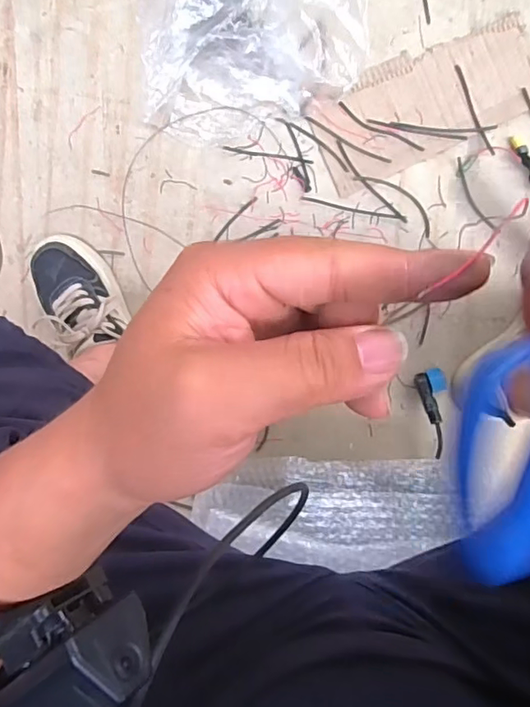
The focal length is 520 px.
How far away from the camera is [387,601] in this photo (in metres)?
0.421

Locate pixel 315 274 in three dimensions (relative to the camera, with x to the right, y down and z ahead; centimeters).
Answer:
(1.5, -2.3, 15.4)

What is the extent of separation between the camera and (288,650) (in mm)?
365

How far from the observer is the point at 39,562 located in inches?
7.31

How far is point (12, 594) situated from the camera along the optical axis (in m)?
0.191

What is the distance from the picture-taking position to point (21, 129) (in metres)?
0.703

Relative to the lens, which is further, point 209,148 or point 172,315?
point 209,148

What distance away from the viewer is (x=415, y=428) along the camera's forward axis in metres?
0.755

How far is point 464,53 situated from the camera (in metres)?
0.661

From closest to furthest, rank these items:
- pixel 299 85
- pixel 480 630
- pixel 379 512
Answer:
pixel 480 630, pixel 379 512, pixel 299 85

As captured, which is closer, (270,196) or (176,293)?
(176,293)

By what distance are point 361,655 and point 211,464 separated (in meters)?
0.291

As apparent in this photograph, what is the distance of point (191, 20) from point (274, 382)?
578 mm

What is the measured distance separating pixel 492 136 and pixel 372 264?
64.4 cm

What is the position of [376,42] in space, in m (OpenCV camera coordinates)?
(0.148, -0.413, 0.667)

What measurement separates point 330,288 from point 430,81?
646 millimetres

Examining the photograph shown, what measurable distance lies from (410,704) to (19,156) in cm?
75.5

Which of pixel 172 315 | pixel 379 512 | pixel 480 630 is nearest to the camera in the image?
pixel 172 315

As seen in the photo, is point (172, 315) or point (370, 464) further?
point (370, 464)

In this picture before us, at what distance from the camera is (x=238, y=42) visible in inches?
24.03

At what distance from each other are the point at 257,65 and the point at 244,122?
0.236 feet

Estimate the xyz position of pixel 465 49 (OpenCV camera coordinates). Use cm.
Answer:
(26.2, -39.8, 66.1)

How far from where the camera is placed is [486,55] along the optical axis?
660 millimetres
